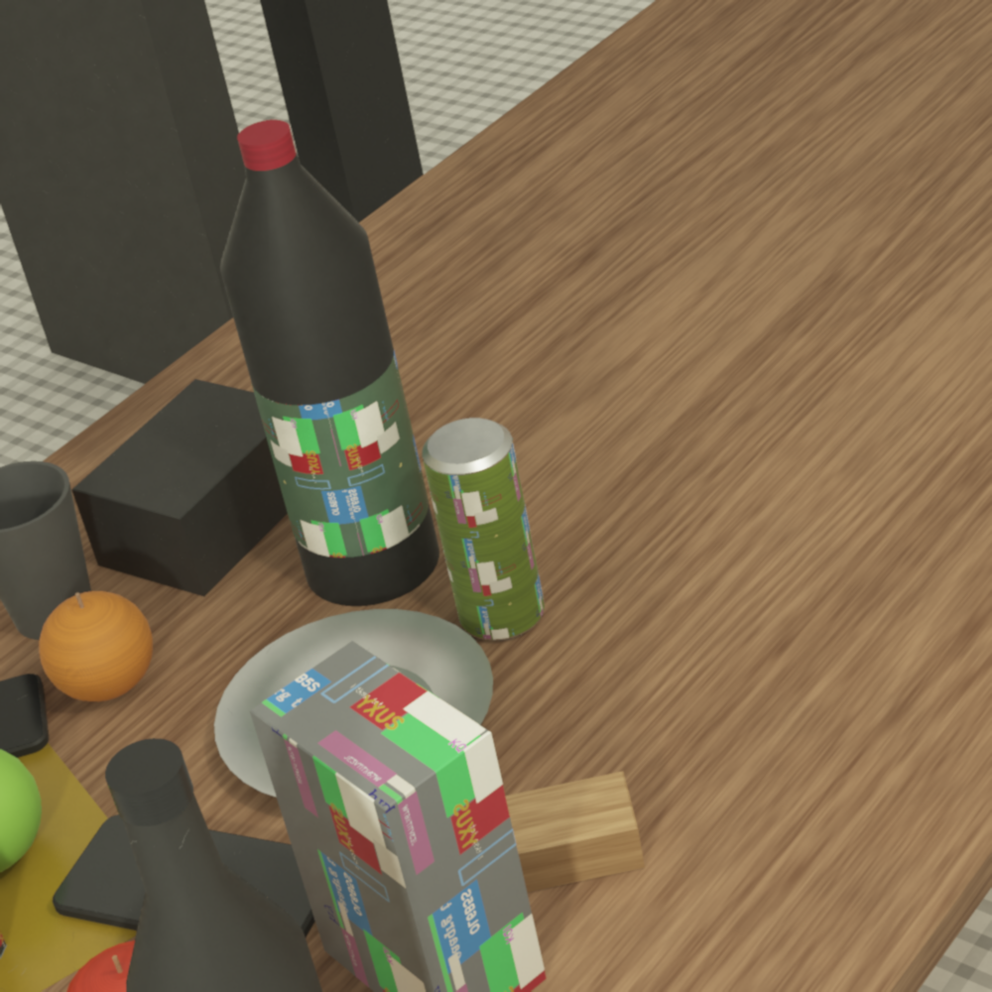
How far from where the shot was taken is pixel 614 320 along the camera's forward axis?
157.1cm

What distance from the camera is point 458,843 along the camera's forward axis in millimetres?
1000

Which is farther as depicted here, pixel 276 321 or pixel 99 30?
pixel 99 30

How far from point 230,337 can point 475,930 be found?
718 mm

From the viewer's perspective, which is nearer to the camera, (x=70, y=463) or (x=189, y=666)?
(x=189, y=666)

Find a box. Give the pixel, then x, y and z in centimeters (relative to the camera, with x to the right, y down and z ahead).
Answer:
(185, 491), at (-19.8, -0.3, 137.1)

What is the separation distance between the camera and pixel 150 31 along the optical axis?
251.9cm

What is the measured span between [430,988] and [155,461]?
49.2 cm

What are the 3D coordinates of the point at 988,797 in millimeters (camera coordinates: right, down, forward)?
(260, 159, 1138)

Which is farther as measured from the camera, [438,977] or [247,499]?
[247,499]

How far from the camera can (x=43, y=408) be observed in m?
2.974

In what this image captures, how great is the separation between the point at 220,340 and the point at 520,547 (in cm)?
45.8

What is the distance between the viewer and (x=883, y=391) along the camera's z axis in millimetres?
1446

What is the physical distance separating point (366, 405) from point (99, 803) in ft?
0.915

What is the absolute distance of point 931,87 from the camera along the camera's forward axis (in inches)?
69.97

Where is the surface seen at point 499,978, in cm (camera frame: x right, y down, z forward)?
(0.2, 23.8, 106.0)

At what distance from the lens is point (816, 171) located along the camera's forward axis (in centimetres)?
169.8

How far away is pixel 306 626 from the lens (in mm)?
1319
